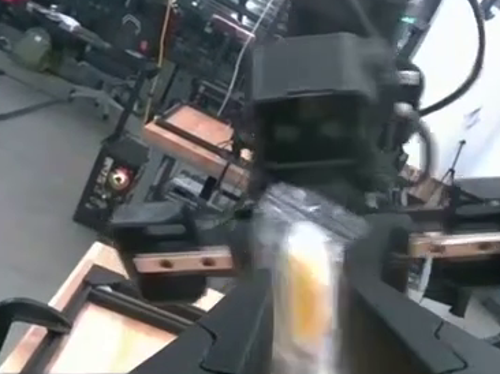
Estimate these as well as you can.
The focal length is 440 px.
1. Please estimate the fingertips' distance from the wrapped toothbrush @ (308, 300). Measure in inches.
0.2in
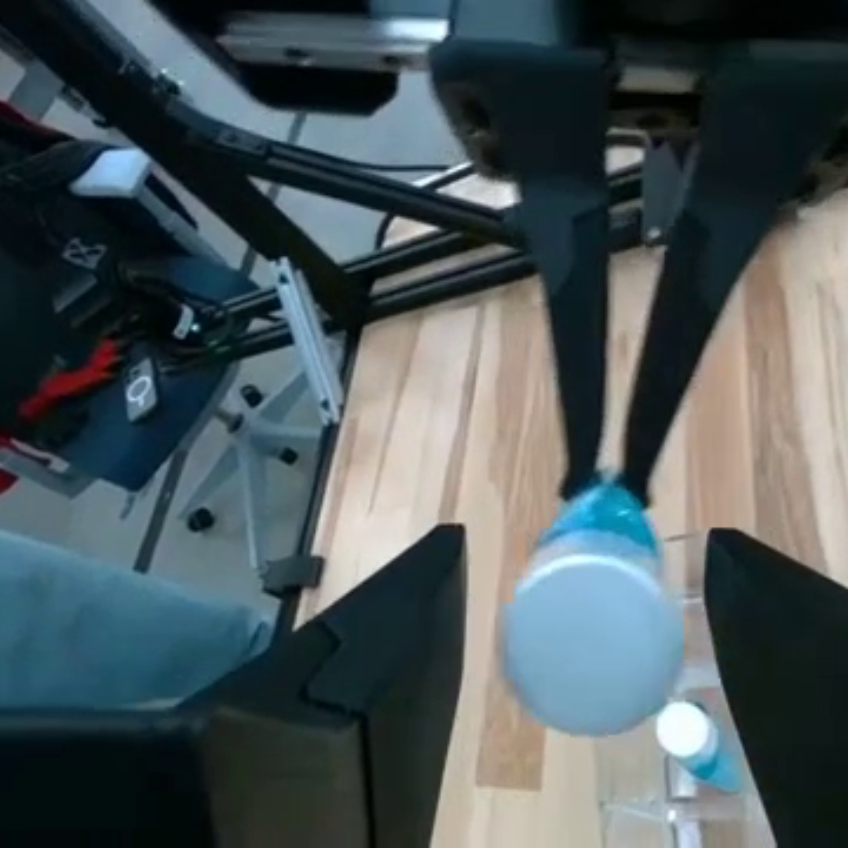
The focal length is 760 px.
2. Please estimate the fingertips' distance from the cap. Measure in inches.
0.9in
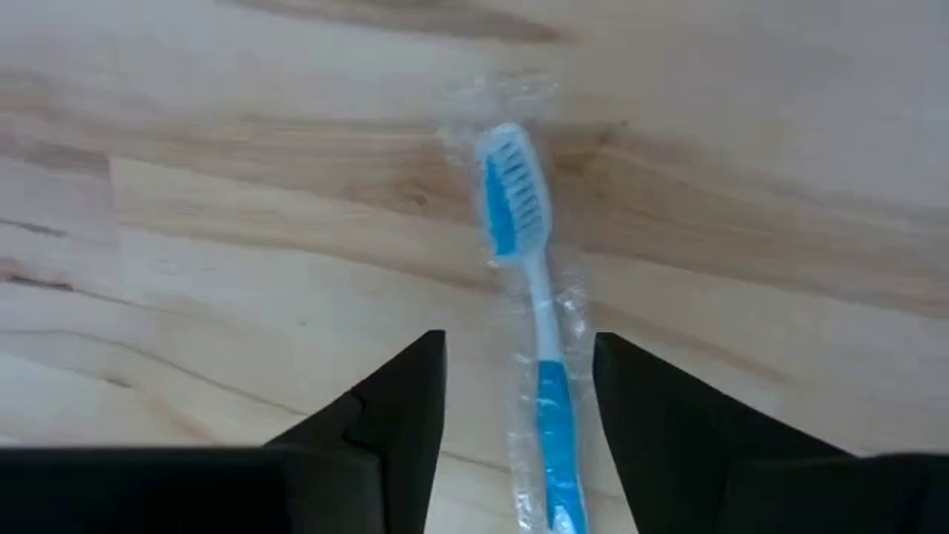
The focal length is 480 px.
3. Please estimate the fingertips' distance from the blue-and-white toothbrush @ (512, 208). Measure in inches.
1.4in
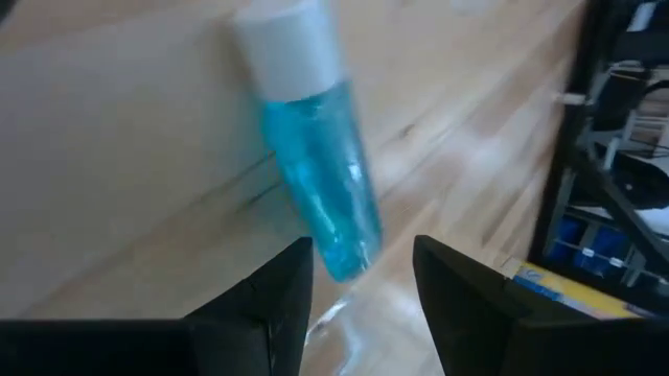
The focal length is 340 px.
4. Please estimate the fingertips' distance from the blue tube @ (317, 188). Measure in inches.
1.0in
